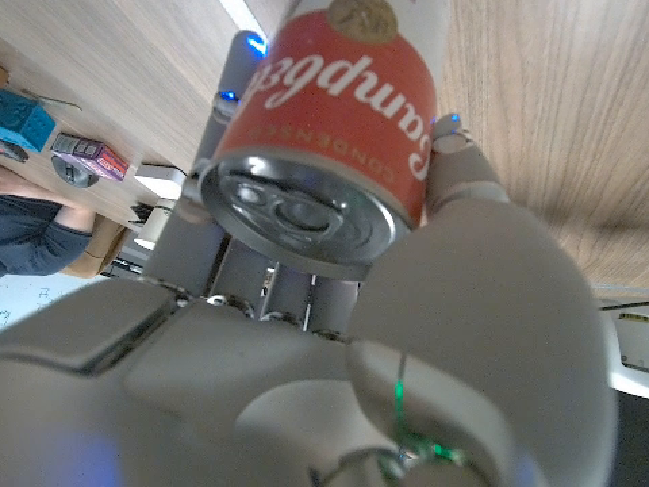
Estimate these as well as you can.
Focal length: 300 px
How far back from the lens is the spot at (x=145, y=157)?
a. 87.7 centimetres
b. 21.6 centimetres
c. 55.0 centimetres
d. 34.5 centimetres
c

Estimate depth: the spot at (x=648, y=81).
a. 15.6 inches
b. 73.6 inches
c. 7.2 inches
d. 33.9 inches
c

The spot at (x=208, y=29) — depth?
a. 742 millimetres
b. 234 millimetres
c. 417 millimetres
b

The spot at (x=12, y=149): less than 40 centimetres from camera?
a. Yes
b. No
b

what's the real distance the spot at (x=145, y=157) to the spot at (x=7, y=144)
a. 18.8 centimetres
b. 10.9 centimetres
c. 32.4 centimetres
c

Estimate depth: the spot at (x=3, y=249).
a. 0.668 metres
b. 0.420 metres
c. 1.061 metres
c

